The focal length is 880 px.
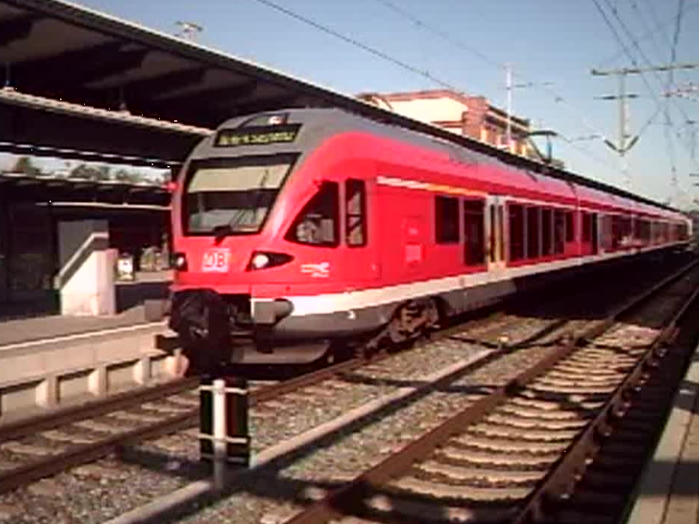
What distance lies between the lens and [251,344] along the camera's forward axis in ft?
35.0

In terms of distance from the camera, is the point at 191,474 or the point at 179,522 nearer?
the point at 179,522

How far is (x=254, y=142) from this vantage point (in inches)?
431

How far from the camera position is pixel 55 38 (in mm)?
11816

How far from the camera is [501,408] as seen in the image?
363 inches

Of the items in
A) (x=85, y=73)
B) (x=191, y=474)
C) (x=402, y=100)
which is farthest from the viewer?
(x=402, y=100)

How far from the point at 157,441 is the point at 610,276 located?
28014 mm

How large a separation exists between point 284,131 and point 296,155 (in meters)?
0.66

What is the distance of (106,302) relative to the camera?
15.0 metres

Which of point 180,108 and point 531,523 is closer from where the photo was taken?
point 531,523

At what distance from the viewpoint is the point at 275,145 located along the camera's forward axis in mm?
10686

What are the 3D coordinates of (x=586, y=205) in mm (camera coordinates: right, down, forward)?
(6665, -1598, 24710)

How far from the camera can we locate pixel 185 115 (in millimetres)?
17377

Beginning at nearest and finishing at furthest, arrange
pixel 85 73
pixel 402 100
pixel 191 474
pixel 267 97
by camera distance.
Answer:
pixel 191 474
pixel 85 73
pixel 267 97
pixel 402 100

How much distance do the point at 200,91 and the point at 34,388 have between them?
24.6 ft

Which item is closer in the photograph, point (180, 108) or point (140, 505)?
point (140, 505)

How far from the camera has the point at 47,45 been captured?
475 inches

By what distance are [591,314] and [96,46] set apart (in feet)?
39.5

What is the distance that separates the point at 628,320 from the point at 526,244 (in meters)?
2.79

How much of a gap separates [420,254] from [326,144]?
262 centimetres

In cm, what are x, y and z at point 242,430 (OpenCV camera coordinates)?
(-80, 126, 660)

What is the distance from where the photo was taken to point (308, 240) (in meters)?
10.3

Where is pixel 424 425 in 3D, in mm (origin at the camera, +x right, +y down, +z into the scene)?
(718, 1561, 8411)
